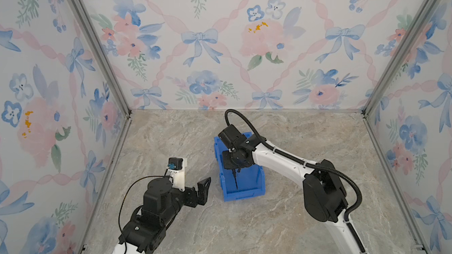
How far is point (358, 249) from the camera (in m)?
0.629
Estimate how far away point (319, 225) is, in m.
0.881
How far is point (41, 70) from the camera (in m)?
0.698
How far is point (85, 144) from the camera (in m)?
0.924
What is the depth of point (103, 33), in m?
0.949
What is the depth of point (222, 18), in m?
0.923
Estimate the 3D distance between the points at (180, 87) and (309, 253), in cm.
85.2
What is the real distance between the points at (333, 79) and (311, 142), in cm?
30.2
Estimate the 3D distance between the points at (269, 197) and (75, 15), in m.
0.940
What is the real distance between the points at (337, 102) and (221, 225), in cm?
81.1
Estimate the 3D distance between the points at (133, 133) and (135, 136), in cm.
2.2
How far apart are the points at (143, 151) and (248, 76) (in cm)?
56.1
